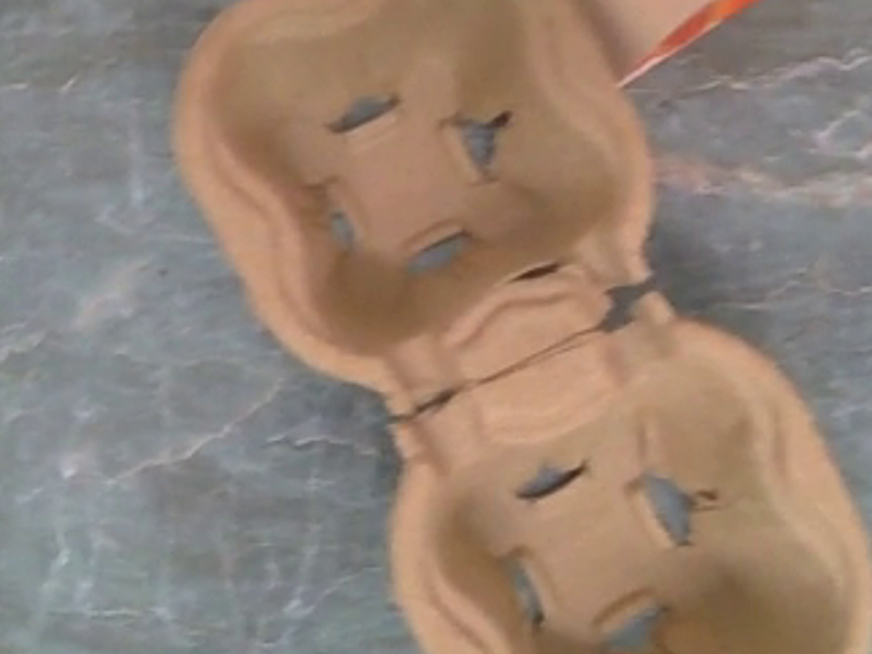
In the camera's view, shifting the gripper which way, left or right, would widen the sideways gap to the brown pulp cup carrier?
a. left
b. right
a.
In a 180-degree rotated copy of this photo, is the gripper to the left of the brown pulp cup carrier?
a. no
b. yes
a.
